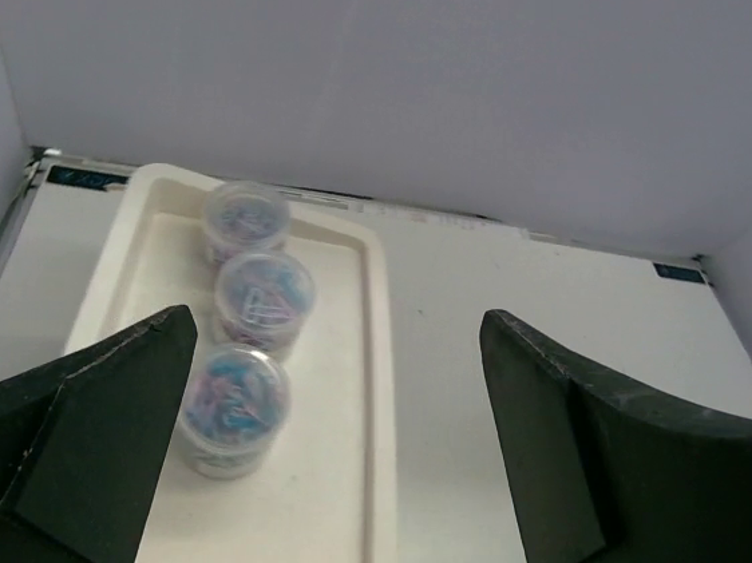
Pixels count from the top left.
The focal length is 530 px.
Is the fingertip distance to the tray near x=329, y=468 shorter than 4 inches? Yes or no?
No
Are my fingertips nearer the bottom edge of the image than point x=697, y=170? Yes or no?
Yes
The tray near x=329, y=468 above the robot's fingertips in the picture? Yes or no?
No
